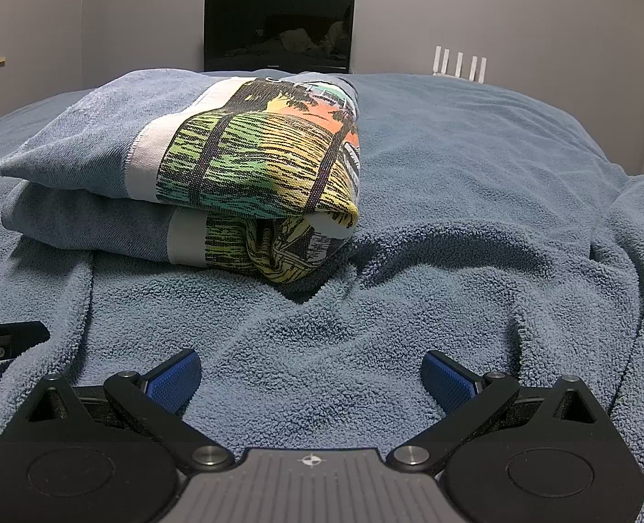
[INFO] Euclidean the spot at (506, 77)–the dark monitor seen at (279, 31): 46.8 inches.
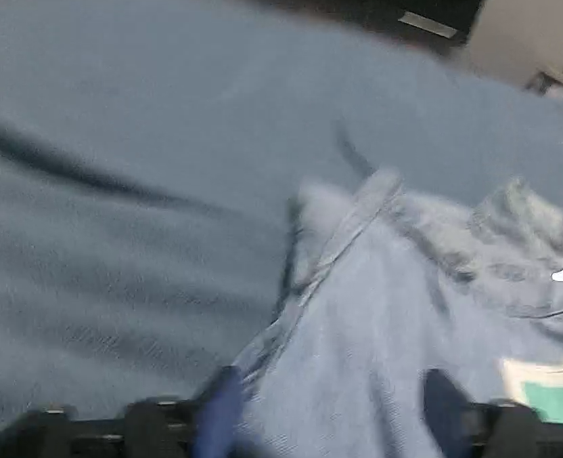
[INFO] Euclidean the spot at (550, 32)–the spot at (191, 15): 60.1 inches.
